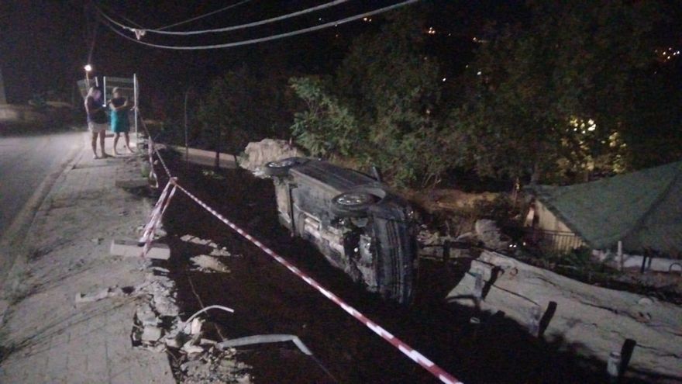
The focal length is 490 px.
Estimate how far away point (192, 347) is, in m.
4.395
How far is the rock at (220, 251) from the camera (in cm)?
730.1
